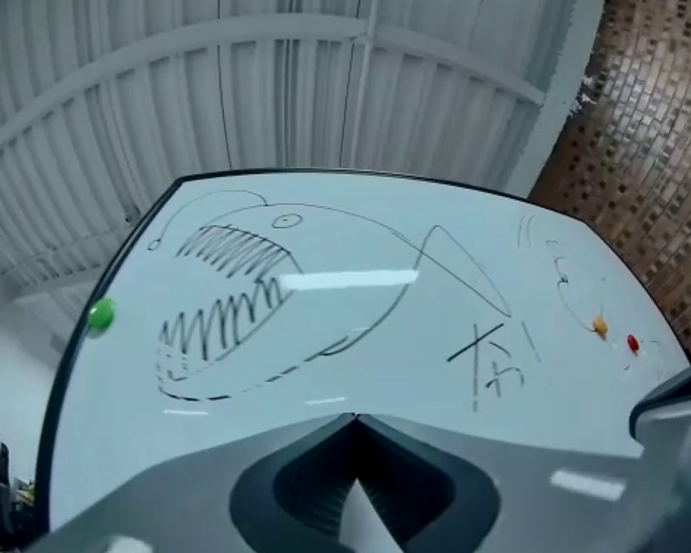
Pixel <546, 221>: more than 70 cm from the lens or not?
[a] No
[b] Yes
a
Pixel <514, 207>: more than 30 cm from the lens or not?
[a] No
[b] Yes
b
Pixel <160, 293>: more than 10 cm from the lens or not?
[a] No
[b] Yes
b
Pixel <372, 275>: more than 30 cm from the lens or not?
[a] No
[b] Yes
a
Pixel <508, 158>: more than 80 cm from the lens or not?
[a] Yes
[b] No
a
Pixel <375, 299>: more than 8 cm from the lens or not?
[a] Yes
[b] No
a
